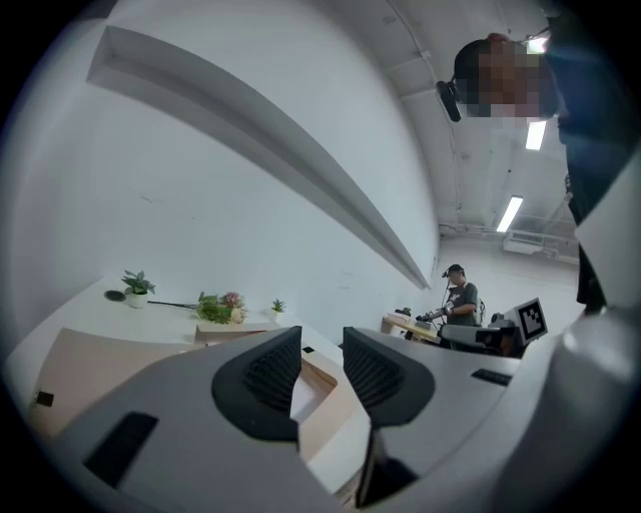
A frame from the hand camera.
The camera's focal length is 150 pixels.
- Which of the spot at pixel [305, 210] or the spot at pixel [388, 294] is the shorter distance from the camera? Tell me briefly.
- That would be the spot at pixel [305, 210].
- Identify whichever of the spot at pixel [247, 215] and the spot at pixel [310, 294] lies farther from the camera. Tell me briefly.
- The spot at pixel [310, 294] sits farther back.
- checking depth order, the spot at pixel [425, 272] or the spot at pixel [256, 297] nearer the camera? Tell me briefly.
- Pretty sure it's the spot at pixel [256, 297].
- How far is the spot at pixel [411, 244] from me, looking through this camera? (Unit: millimeters) Tell me briefly.
- 1506 mm.
- How far are the spot at pixel [305, 210] and the spot at pixel [388, 294] from each other? (Unit: millimeters) Tell me briefly.
- Just about 1403 mm.
- Now find how far the spot at pixel [247, 215] is from the spot at pixel [411, 244]. (Unit: millimeters) Tell me briefly.
- Looks like 1583 mm.
